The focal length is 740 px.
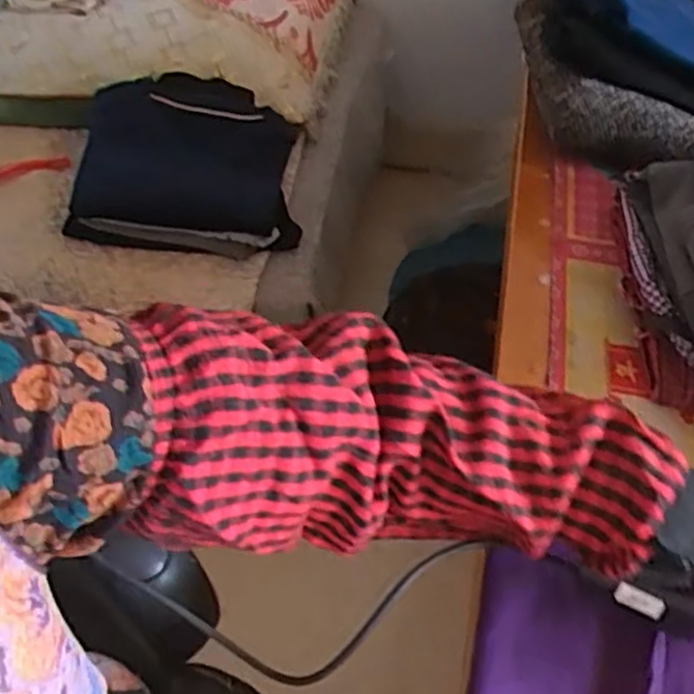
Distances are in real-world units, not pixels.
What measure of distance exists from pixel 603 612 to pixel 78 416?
0.344 meters

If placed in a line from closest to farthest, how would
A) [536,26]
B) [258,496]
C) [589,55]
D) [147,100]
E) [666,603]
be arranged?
1. [258,496]
2. [666,603]
3. [589,55]
4. [536,26]
5. [147,100]

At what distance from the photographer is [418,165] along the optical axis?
143.8 cm

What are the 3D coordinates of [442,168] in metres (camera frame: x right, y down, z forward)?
(0.186, -0.346, 1.436)

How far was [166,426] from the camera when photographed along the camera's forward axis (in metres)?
0.294

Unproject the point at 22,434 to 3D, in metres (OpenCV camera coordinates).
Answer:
(-0.111, 0.030, 0.254)

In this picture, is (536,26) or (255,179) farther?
(255,179)

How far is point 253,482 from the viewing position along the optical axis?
326 millimetres

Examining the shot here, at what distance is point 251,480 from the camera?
0.324 metres

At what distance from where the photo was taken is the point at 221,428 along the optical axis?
30.2 centimetres

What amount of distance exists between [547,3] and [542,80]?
117mm

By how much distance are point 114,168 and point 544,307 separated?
1.914 ft

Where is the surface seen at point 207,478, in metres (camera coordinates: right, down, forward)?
(-0.058, 0.054, 0.306)

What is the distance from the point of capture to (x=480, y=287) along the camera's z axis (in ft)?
4.183

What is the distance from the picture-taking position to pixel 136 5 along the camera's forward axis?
1007 mm

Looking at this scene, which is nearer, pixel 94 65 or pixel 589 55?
pixel 589 55

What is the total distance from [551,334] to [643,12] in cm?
31.0

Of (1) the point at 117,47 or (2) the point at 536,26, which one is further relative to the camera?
(1) the point at 117,47

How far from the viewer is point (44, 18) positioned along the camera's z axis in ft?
3.303

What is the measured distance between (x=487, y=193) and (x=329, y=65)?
1.305ft

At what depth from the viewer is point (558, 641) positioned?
451mm

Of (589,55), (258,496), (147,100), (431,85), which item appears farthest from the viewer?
(431,85)

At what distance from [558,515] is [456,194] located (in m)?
1.038
